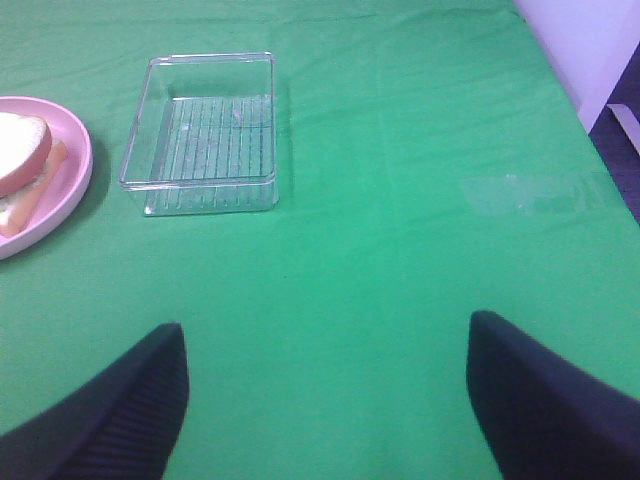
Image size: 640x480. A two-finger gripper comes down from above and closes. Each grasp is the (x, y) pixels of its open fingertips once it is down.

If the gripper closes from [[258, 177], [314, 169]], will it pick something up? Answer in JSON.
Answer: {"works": false, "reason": "off_balance"}

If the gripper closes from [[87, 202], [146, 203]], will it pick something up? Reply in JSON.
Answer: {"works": false, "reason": "finger_hits_object"}

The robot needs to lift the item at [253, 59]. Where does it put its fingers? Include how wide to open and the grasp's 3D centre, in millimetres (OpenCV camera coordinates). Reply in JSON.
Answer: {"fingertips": [[263, 127], [287, 126]], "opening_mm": 25, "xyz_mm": [-45, -97, 506]}

